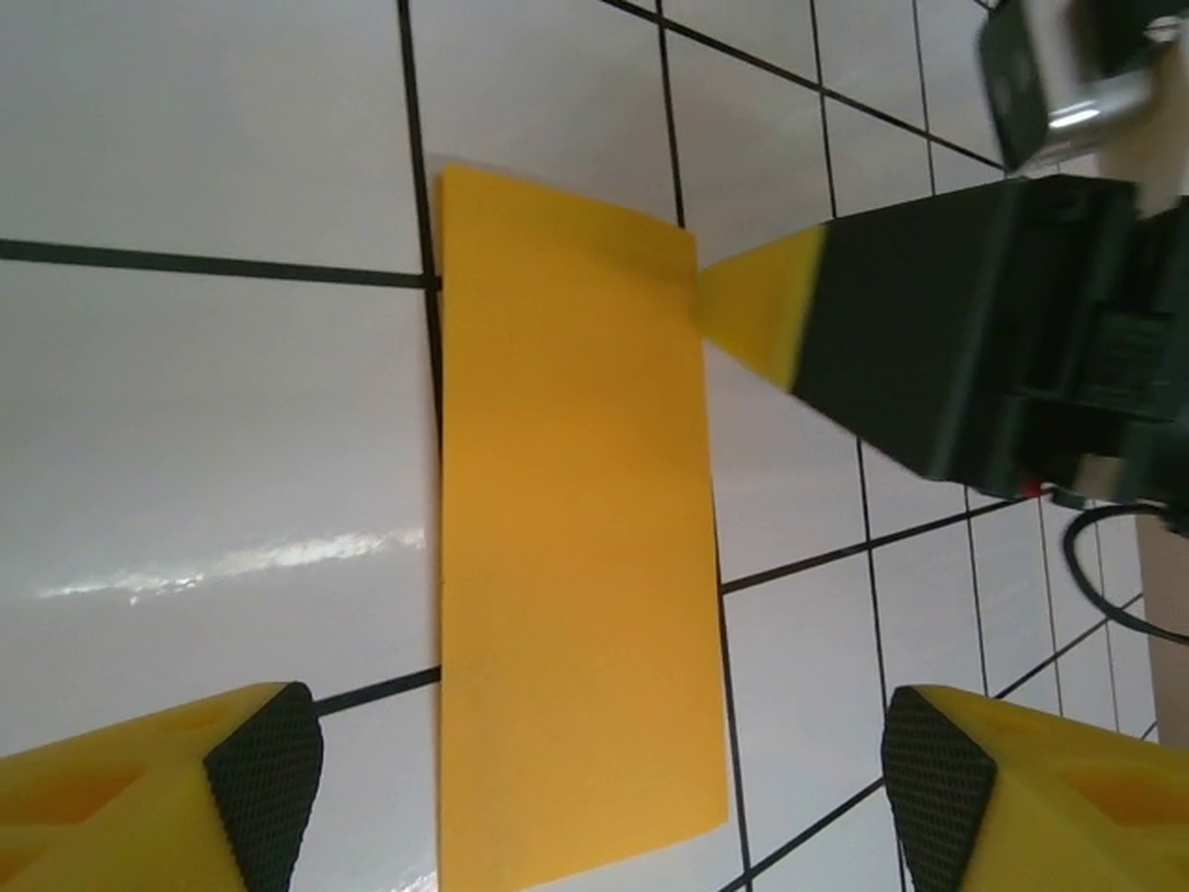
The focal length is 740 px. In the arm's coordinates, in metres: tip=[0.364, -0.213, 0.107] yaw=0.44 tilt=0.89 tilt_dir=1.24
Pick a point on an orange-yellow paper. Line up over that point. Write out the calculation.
Orange-yellow paper: pixel (584, 760)
Spot straight below the gripper: (319, 641)
Offset right in the image ≈ 0.079 m
Offset up in the image ≈ -0.039 m
Image right, in the arm's axes = (cos(yaw), sin(yaw)) = (cos(0.44), sin(0.44)) = (0.905, 0.426)
Image up, in the arm's axes = (-sin(yaw), cos(yaw)) = (-0.426, 0.905)
Move = offset right × image right + offset up × image up = 0.079 × (0.905, 0.426) + (-0.039) × (-0.426, 0.905) = (0.088, -0.002) m
New position = tip + move = (0.364, -0.213) + (0.088, -0.002) = (0.452, -0.215) m
Length of the move = √(0.088² + (-0.002)²) = 0.088 m
Lined up already (within 0.02 m)? 0.088 ≥ 0.02, so no
